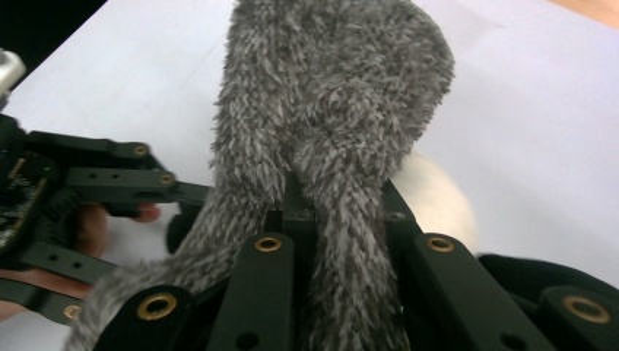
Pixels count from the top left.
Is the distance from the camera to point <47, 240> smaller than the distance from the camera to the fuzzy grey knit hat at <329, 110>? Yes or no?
no
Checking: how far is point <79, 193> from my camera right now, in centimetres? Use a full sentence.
The camera sees point <79, 193> at a depth of 17.5 cm.
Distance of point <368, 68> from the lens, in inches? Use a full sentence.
Point <368, 68> lies at roughly 3.7 in from the camera.
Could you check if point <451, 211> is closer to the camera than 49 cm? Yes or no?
yes
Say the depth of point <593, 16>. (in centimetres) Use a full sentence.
From the viewpoint of this photo, point <593, 16> is 24.5 cm away.
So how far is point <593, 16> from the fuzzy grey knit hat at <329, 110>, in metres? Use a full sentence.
From point <593, 16> to the fuzzy grey knit hat at <329, 110> it is 0.283 m.
